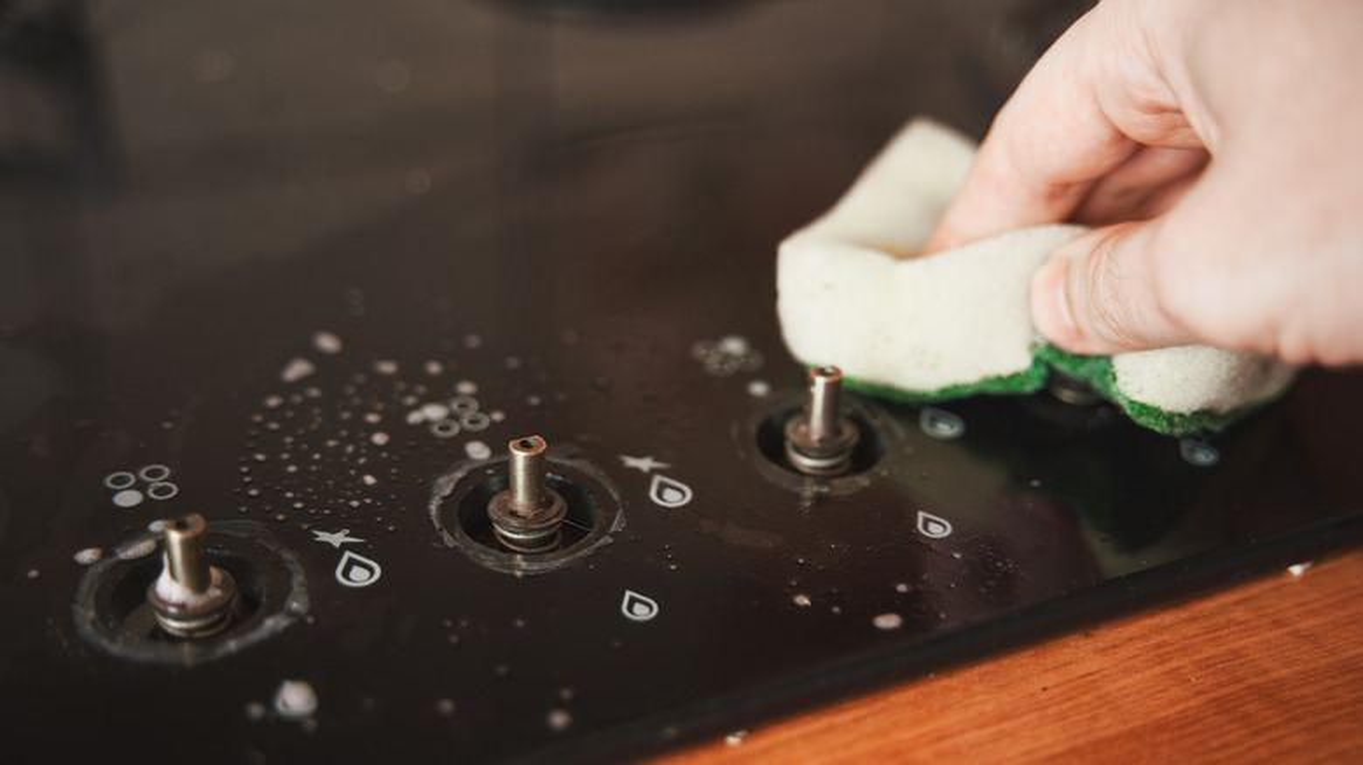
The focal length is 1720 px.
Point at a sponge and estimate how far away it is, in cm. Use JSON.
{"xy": [972, 304], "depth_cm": 32.5}
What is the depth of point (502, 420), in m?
0.332
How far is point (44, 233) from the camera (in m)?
0.386
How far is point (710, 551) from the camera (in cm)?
30.0
